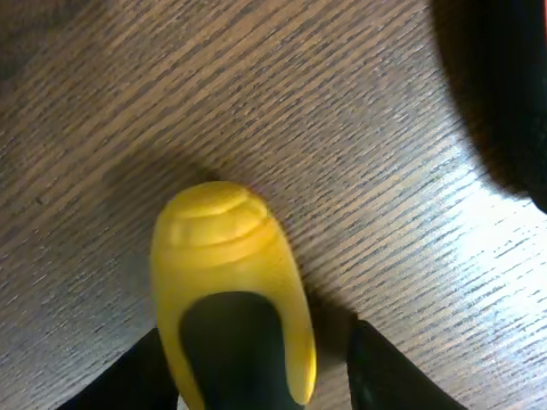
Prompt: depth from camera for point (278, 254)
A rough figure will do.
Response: Approx. 7 cm

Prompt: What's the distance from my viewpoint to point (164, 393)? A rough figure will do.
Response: Approx. 8 cm

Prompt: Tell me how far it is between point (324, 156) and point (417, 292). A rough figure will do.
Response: Approx. 4 cm

